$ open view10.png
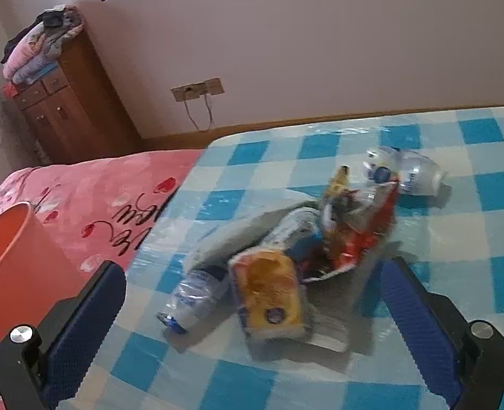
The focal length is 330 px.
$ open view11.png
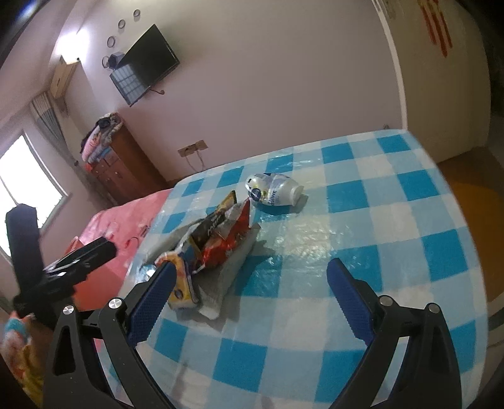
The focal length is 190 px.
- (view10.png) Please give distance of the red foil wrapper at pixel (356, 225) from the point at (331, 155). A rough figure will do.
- Approximately 0.19 m
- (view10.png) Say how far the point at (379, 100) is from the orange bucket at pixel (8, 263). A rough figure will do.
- Approximately 1.51 m
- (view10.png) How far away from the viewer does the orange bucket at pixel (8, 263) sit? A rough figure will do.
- Approximately 0.27 m
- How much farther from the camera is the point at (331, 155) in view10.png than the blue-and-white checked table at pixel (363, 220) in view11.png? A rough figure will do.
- 0.21 m
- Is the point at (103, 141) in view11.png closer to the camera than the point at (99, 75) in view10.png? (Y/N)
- Y
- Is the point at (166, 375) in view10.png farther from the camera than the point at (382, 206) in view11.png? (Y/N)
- Y
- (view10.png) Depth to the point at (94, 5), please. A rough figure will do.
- Approximately 1.55 m
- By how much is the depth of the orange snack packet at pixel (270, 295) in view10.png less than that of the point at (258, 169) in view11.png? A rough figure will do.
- 0.14 m
